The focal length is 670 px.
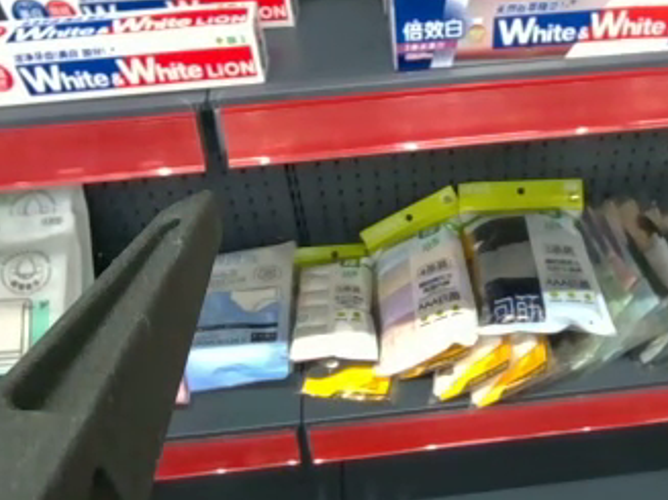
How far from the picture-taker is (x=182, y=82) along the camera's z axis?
0.48 metres

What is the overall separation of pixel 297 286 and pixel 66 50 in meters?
0.46

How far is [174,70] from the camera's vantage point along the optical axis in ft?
1.54

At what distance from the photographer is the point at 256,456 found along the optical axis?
77.0 cm

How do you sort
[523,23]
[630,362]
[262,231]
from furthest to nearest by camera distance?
[262,231] → [630,362] → [523,23]

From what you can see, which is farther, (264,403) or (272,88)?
(264,403)

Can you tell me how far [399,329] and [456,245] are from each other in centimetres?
12.4

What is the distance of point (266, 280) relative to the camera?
85.2 centimetres

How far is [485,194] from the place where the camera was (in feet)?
2.70

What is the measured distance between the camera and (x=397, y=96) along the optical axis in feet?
1.48

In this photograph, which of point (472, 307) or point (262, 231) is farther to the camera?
point (262, 231)

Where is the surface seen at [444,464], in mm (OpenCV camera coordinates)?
(173, 340, 1072)

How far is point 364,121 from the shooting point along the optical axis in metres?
0.46

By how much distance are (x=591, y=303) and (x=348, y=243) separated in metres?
0.34

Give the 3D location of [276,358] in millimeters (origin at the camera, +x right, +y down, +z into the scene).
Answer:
(-65, 123, 790)

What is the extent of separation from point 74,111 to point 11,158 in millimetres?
53

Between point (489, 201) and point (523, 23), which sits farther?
point (489, 201)

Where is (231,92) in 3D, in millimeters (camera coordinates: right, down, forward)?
(-68, -106, 468)

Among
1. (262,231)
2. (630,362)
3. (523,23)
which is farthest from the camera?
(262,231)

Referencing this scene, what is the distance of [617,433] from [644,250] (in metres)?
0.39

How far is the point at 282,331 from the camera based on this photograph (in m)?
0.80

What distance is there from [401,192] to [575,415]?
34.6cm

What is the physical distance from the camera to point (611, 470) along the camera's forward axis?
1.01 meters
